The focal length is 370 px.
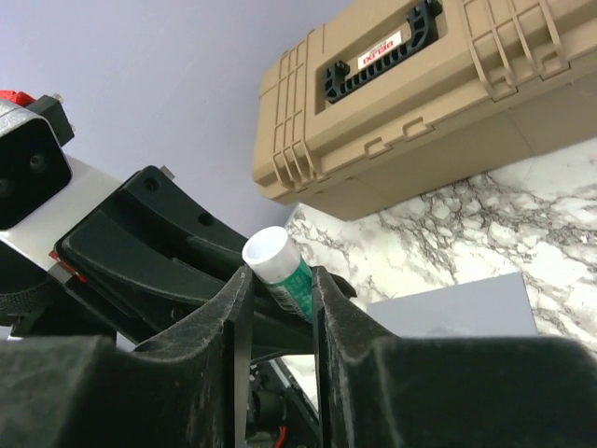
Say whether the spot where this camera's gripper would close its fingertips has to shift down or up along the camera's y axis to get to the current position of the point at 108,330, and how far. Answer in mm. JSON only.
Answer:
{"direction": "down", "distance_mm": 56}

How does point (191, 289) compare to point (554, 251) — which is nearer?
point (191, 289)

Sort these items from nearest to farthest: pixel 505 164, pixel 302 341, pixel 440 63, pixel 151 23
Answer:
pixel 302 341
pixel 440 63
pixel 505 164
pixel 151 23

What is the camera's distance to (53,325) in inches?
9.87

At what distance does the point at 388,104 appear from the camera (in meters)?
0.373

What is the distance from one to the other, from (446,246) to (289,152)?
251 mm

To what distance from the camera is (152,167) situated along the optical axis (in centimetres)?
18.7

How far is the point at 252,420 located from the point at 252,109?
0.527 meters

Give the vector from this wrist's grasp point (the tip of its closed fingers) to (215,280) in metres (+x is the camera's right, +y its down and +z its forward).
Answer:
(-0.033, 0.005, 0.016)

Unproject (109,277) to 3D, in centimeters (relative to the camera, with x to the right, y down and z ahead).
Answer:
(-8.5, 2.3, 16.2)

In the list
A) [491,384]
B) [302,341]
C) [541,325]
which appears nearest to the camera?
[491,384]

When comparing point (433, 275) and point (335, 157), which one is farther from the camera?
point (433, 275)

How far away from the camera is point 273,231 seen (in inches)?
5.64

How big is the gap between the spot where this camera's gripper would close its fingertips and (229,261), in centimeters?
3.9

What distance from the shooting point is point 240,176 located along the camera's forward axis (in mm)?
725

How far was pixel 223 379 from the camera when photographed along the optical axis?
0.087 metres

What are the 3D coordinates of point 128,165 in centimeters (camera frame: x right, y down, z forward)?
(-29.3, -10.3, 61.6)

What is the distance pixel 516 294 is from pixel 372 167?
22.7 centimetres

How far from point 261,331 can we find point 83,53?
0.556 meters

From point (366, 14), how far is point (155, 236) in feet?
1.306

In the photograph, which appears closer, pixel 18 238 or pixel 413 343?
pixel 413 343

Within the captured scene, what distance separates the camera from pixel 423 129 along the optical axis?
37.2cm

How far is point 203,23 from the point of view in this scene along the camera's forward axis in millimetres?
586

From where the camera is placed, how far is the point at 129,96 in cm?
57.5

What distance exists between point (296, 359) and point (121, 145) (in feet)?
1.530

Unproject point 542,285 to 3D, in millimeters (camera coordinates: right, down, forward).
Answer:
(272, 66, 408)

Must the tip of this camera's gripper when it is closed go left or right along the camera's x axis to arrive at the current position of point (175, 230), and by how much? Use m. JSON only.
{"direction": "left", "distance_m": 0.056}
